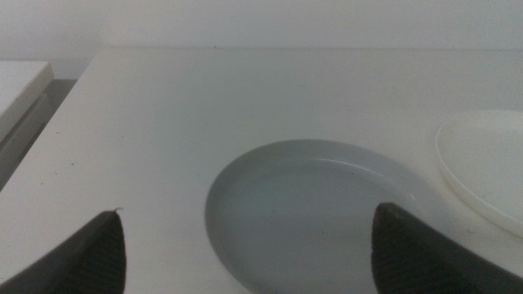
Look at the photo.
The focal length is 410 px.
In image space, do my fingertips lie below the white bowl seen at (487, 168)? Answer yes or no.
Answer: Yes.
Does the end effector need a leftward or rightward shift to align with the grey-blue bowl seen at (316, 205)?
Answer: Right!
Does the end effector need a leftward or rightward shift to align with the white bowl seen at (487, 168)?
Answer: Right!
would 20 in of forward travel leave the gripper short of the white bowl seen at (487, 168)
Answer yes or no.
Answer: no
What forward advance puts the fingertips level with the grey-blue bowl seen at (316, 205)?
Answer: Roughly 0.185 m.
